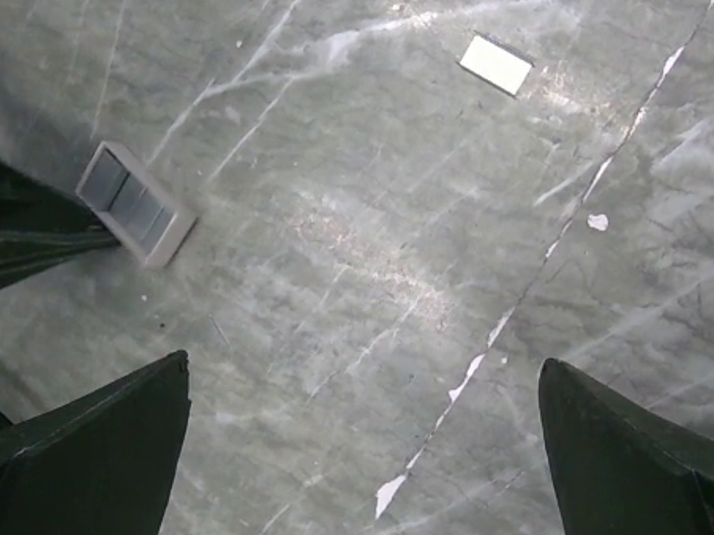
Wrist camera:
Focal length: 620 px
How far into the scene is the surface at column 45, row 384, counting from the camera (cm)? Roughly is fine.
Approx. 34 cm.
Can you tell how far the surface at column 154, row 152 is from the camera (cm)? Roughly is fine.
Approx. 29 cm.
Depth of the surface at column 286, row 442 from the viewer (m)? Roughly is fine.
Approx. 0.28 m.
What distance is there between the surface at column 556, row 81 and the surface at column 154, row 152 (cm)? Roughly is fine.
Approx. 18 cm.
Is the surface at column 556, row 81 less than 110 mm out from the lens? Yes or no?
No.
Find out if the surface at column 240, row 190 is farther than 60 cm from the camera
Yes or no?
No.
